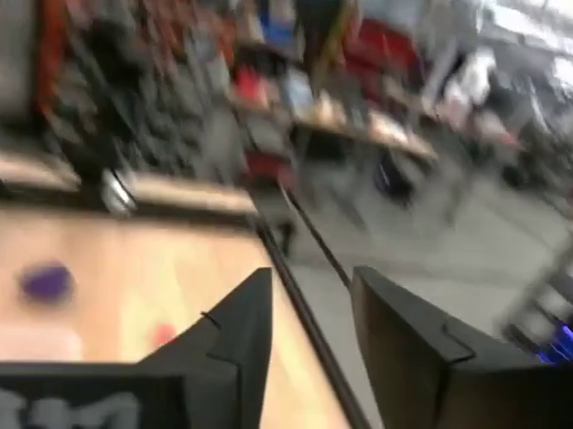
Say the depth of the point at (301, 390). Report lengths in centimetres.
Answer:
55
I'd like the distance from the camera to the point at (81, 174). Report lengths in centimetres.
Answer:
69
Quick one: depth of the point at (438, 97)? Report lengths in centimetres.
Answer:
396
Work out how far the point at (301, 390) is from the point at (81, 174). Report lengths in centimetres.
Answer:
53
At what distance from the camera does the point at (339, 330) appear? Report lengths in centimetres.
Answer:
208
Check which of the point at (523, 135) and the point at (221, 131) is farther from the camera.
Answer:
point at (523, 135)
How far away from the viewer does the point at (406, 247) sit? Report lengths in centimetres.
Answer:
336
